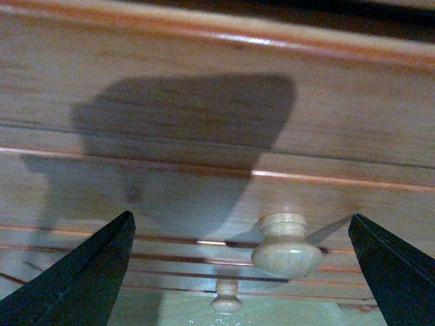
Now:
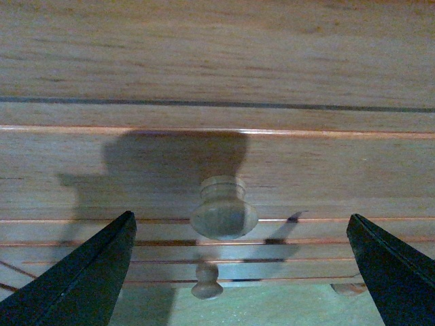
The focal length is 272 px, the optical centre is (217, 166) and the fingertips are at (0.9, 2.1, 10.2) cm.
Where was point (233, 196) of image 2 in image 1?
[299, 236]
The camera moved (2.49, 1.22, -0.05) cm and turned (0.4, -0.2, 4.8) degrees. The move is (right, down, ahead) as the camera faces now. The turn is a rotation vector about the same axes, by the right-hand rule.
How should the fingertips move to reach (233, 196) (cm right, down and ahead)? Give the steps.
Match in image 1: (299, 236)
Lens distortion: small
With the camera's turn undone = (299, 236) rotated by (-0.4, 0.2, -4.8) degrees = (306, 231)
Parallax in x = 306 - 233 = 73 px
Pixels from centre = 306 - 217 = 89 px
Depth = (focal length · move right - pixels from centre · move ahead) / parallax = (272 · 2.49 - 89 · (-0.05)) / 73 = (677.28 - (-4.45)) / 73 = 681.73 / 73 = 9.3 cm
Right of the camera = (x - centre x) · depth / focal length = (233 - 217) · 9.3 / 272 = 0.5 cm
Down from the camera = (y - centre y) · depth / focal length = (196 - 166) · 9.3 / 272 = 1.0 cm
Offset = (right, down, depth) - fingertips = (0.5, 1.0, 9.3) - (0.9, 2.1, 10.2) = (-0.4, -1.1, -0.9) cm
Would the fingertips close on that exact spot? maybe
